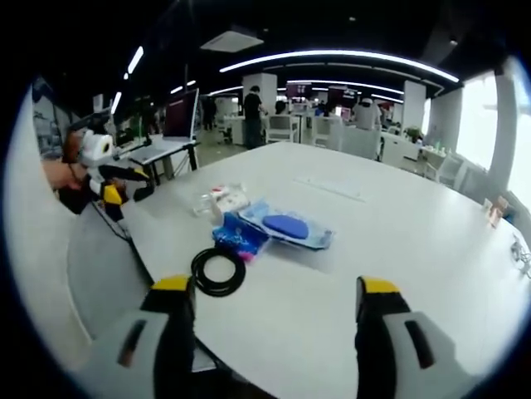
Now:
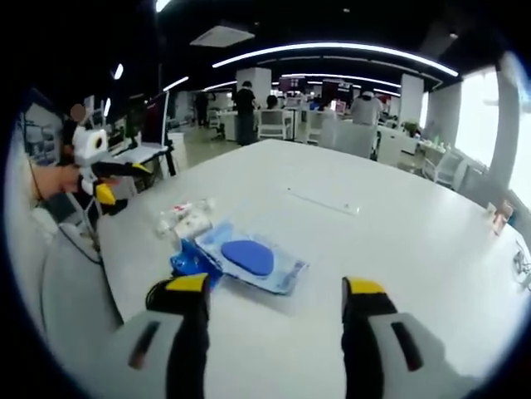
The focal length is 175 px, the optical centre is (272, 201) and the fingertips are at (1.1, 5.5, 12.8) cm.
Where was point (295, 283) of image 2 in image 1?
[329, 243]
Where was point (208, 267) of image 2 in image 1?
[253, 234]
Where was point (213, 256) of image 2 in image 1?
[258, 224]
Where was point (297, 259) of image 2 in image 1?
[326, 229]
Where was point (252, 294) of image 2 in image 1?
[293, 254]
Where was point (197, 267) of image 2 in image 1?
[238, 236]
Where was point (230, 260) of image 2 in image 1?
[271, 228]
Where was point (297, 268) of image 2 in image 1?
[327, 234]
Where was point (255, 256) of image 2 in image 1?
[292, 225]
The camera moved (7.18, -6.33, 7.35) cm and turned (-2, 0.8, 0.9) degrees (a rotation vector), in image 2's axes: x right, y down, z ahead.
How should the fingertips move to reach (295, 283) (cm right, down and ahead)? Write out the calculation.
Same point in image 1: (329, 243)
Lens distortion: too large to triangulate
Depth: about 24.7 cm
Right of the camera: about 3.5 cm
Down from the camera: about 12.6 cm
From the fingertips = (right, down, depth) - fingertips = (3.5, 12.6, 24.7) - (1.1, 5.5, 12.8) = (2.4, 7.1, 11.9) cm
Between the fingers? no
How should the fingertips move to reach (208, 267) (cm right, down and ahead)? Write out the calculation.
Same point in image 1: (253, 234)
Lens distortion: too large to triangulate
Depth: about 28.9 cm
Right of the camera: about -11.8 cm
Down from the camera: about 12.0 cm
From the fingertips = (right, down, depth) - fingertips = (-11.8, 12.0, 28.9) - (1.1, 5.5, 12.8) = (-12.9, 6.5, 16.1) cm
Between the fingers? no
